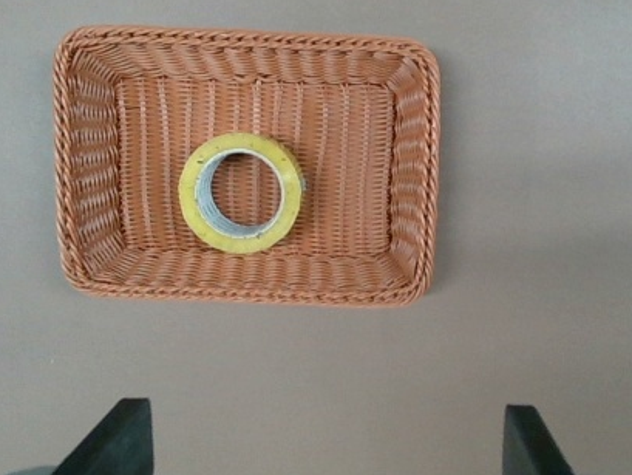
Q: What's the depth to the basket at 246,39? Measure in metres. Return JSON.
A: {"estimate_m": 0.534}
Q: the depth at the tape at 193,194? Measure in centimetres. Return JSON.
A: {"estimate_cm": 57.0}
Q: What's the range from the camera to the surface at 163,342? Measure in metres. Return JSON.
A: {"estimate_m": 0.645}
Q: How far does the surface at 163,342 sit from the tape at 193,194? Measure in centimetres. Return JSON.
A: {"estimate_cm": 17.4}
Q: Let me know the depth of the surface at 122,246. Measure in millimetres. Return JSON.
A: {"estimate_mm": 627}
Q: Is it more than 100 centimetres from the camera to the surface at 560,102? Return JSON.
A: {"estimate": false}
